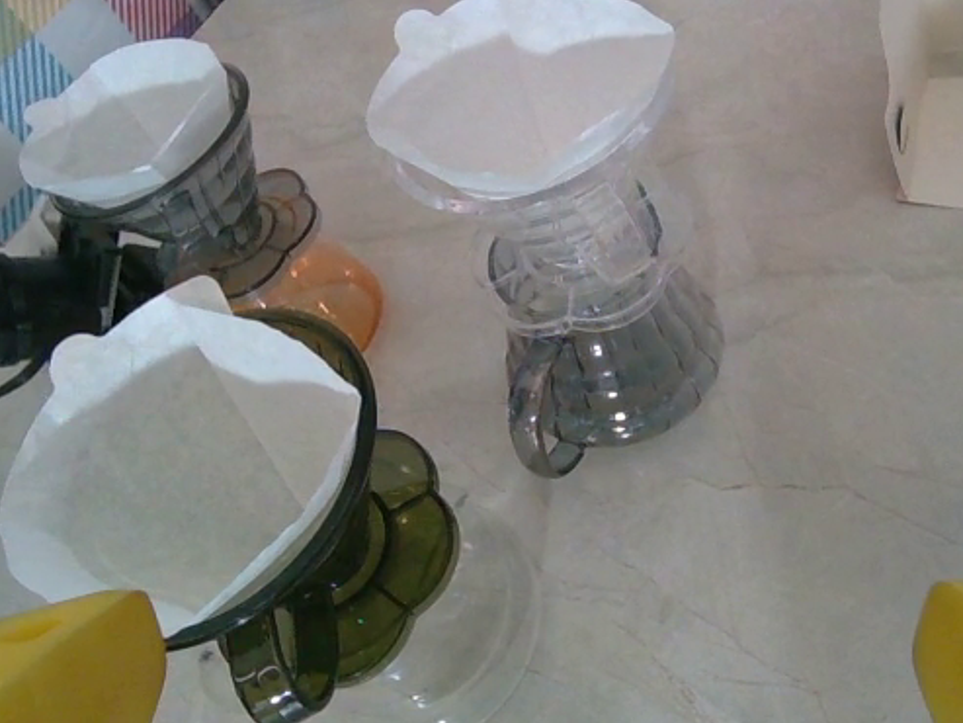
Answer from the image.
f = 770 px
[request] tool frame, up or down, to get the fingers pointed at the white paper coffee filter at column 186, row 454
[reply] In the gripper's frame, pointing straight at the white paper coffee filter at column 186, row 454 requires the gripper to move down.
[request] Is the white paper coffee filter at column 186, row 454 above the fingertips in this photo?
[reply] Yes.
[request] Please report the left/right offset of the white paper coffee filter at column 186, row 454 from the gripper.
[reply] The left/right displacement of the white paper coffee filter at column 186, row 454 relative to the tool tip is 11.0 cm left.
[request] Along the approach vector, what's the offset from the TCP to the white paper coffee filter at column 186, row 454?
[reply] The approach-axis offset between the TCP and the white paper coffee filter at column 186, row 454 is 13.6 cm.
